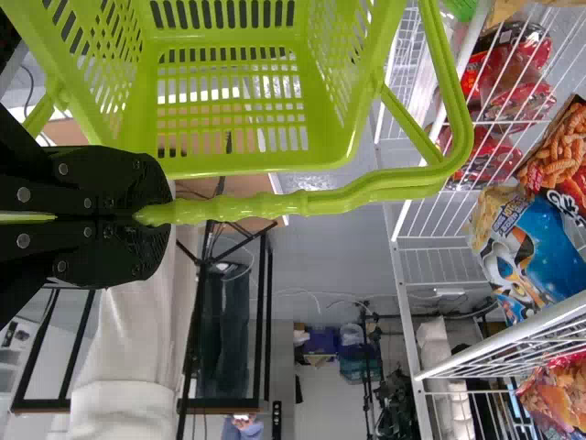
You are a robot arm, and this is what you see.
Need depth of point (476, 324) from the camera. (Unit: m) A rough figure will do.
3.40 m.
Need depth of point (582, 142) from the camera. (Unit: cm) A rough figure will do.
42 cm.
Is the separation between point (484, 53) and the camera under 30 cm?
Nope.
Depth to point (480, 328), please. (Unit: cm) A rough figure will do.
338 cm.
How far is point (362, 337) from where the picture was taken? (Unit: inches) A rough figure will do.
143 in.
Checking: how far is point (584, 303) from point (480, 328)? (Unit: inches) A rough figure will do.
145 in.
